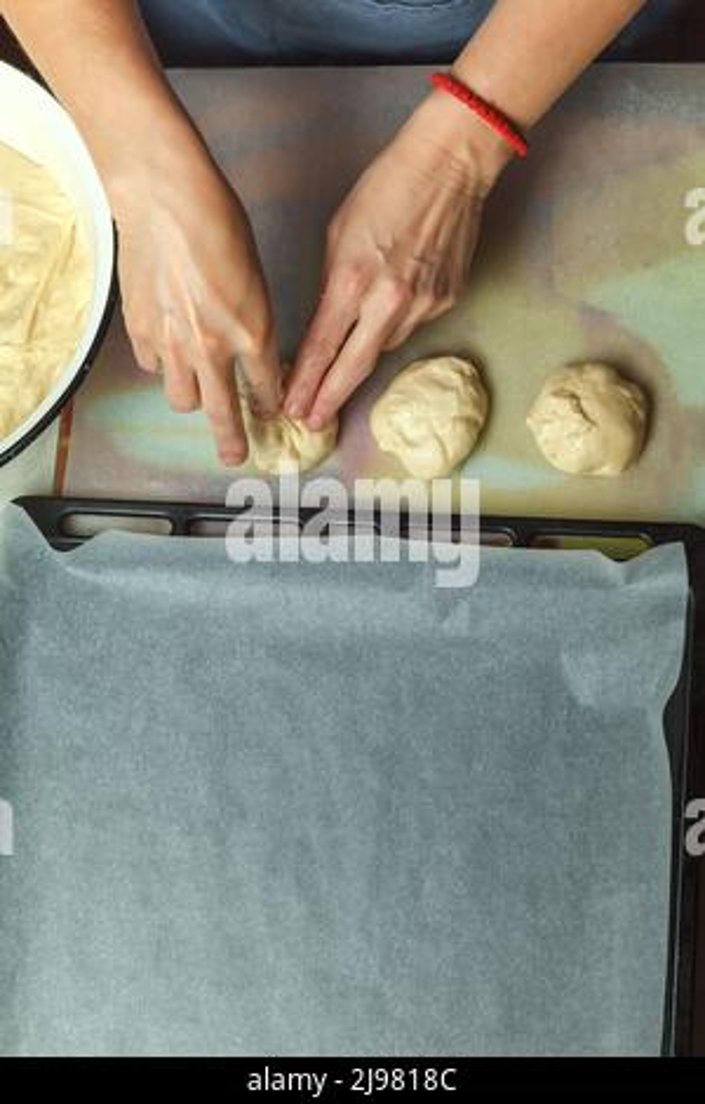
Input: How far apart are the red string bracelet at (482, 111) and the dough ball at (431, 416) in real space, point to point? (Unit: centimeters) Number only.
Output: 15.2
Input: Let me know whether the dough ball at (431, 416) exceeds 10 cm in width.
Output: No.
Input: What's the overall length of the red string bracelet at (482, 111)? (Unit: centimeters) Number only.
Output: 5.7
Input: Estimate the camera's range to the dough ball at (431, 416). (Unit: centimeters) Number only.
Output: 94.2
